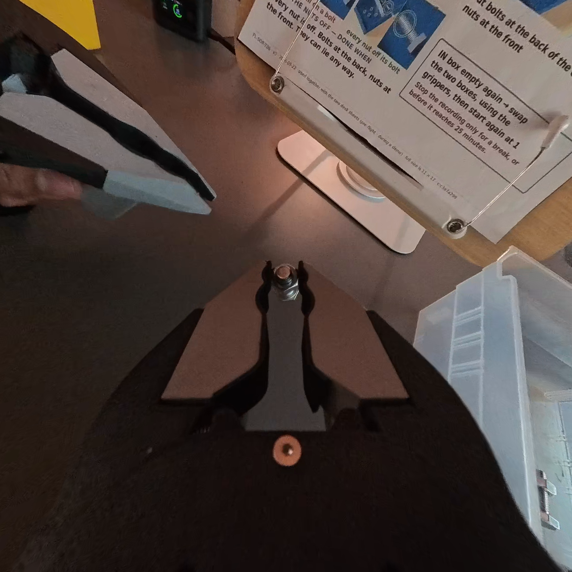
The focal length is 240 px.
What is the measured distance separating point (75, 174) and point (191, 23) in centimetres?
40.5

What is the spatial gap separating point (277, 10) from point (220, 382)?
287 mm

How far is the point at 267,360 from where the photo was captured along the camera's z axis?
3.05 inches

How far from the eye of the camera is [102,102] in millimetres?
131

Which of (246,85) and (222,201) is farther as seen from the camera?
(246,85)

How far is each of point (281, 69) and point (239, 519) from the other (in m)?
0.283

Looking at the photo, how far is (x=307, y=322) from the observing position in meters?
0.093

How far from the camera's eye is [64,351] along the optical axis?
0.499 ft

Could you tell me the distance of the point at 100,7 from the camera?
333 millimetres

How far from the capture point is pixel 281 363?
19.3 centimetres

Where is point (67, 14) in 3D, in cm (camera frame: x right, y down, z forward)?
(-22.4, -27.9, 24.6)

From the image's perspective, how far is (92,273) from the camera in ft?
0.585

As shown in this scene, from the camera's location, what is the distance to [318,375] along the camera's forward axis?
7.0cm

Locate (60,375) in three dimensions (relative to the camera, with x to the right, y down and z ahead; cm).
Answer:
(-13.7, 5.5, 14.7)

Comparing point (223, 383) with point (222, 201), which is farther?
point (222, 201)

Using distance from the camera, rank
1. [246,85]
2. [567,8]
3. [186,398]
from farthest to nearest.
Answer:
[246,85], [567,8], [186,398]

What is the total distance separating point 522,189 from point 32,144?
0.306 meters
